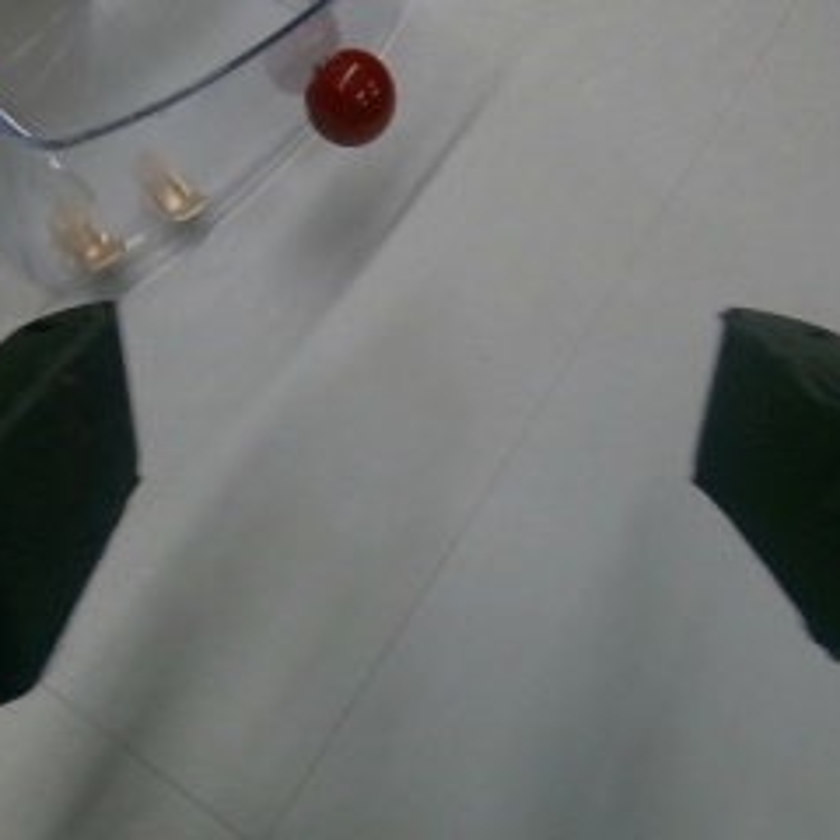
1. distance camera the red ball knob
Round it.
14 cm.
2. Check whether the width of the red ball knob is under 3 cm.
Yes.
